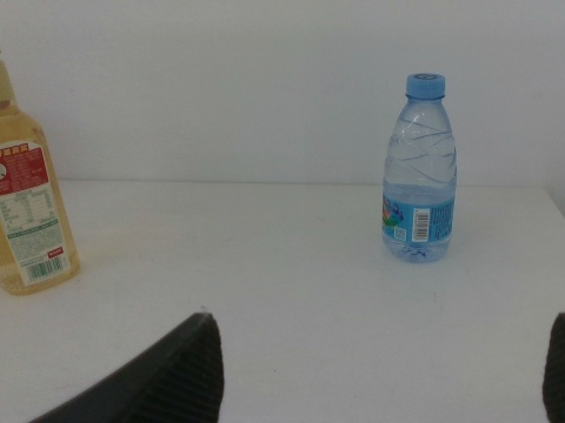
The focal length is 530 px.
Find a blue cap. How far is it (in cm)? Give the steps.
Location: (425, 84)
Opposite edges: (406, 86), (444, 86)
Apparent span = 444 − 406 = 38 px
Physical span ≈ 3.0 cm
Depth = focal length × physical span / apparent span = 530 × 3.0 / 38 = 41.8 cm
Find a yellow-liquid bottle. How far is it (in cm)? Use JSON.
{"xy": [25, 233], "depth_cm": 41.8}
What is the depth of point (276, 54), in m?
0.575
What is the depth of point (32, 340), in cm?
38.9
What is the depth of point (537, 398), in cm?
34.0
